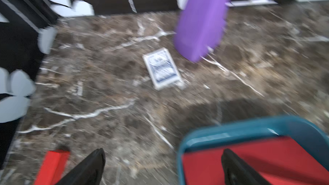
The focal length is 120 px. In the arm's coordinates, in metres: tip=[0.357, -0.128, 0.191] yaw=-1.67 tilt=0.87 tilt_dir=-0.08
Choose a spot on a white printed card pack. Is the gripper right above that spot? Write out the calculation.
White printed card pack: at (160, 68)
Going straight down, the gripper lands at: (162, 144)
Gap right in the picture ≈ -0.001 m
Gap up in the picture ≈ 0.167 m
Picture right, in the arm's axes = (cos(yaw), sin(yaw)) = (cos(-1.67), sin(-1.67)) = (-0.099, -0.995)
Picture up, in the arm's axes = (-sin(yaw), cos(yaw)) = (0.995, -0.099)
Move = gap right * picture right + gap up * picture up = -0.001 * (-0.099, -0.995) + 0.167 * (0.995, -0.099) = (0.166, -0.016) m
New position = tip + move = (0.357, -0.128) + (0.166, -0.016) = (0.523, -0.144) m
Distance to move = sqrt(0.166^2 + (-0.016)^2) = 0.167 m
Lined up (within 0.02 m)? 0.167 >= 0.02, so no
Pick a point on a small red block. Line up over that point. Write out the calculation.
Small red block: at (52, 167)
Going straight down, the gripper lands at: (162, 144)
Gap right in the picture ≈ -0.212 m
Gap up in the picture ≈ -0.036 m
Picture right, in the arm's axes = (cos(yaw), sin(yaw)) = (cos(-1.67), sin(-1.67)) = (-0.099, -0.995)
Picture up, in the arm's axes = (-sin(yaw), cos(yaw)) = (0.995, -0.099)
Move = gap right * picture right + gap up * picture up = -0.212 * (-0.099, -0.995) + (-0.036) * (0.995, -0.099) = (-0.015, 0.215) m
New position = tip + move = (0.357, -0.128) + (-0.015, 0.215) = (0.342, 0.087) m
Distance to move = sqrt((-0.015)^2 + 0.215^2) = 0.216 m
Lined up already (within 0.02 m)? 0.216 >= 0.02, so no
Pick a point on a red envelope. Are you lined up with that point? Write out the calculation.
Red envelope: at (270, 158)
Going straight down, the gripper lands at: (162, 144)
Gap right in the picture ≈ 0.188 m
Gap up in the picture ≈ -0.020 m
Picture right, in the arm's axes = (cos(yaw), sin(yaw)) = (cos(-1.67), sin(-1.67)) = (-0.099, -0.995)
Picture up, in the arm's axes = (-sin(yaw), cos(yaw)) = (0.995, -0.099)
Move = gap right * picture right + gap up * picture up = 0.188 * (-0.099, -0.995) + (-0.020) * (0.995, -0.099) = (-0.039, -0.185) m
New position = tip + move = (0.357, -0.128) + (-0.039, -0.185) = (0.318, -0.313) m
Distance to move = sqrt((-0.039)^2 + (-0.185)^2) = 0.189 m
Lined up (within 0.02 m)? 0.189 >= 0.02, so no
